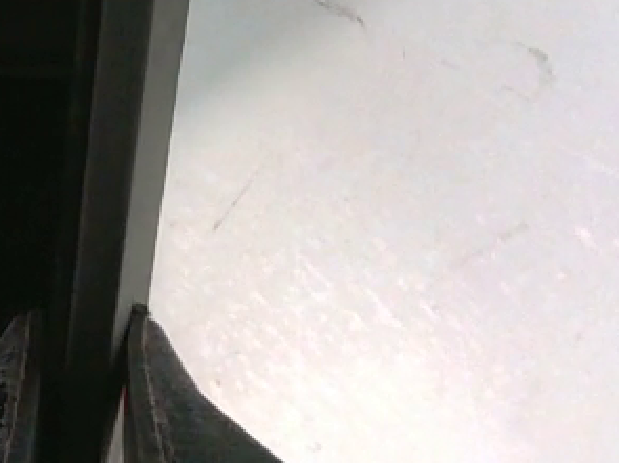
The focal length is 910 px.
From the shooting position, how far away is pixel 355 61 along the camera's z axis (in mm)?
175

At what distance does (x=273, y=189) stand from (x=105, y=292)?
75mm

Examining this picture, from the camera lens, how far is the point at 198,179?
0.181 meters

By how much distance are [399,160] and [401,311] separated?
3.2 cm

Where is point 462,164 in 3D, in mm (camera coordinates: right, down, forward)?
(28, -13, 184)

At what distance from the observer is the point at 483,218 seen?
188 millimetres

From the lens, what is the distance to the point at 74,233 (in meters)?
0.107

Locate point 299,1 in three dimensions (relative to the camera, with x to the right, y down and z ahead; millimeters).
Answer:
(-3, -42, 170)

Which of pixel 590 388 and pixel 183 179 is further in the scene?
pixel 590 388

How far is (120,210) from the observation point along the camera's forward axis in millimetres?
107

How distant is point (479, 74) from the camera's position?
7.00 inches

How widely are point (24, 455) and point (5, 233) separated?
0.084m

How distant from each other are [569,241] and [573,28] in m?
0.041

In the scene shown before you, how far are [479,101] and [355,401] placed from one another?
0.068 meters

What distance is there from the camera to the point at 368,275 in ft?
0.626

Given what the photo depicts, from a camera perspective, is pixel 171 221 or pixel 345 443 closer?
pixel 171 221

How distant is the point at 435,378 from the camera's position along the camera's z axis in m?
0.200

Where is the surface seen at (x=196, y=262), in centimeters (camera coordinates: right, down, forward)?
(-2.4, 0.6, 18.7)

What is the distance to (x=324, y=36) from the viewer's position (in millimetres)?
173

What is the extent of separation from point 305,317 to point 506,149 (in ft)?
0.167
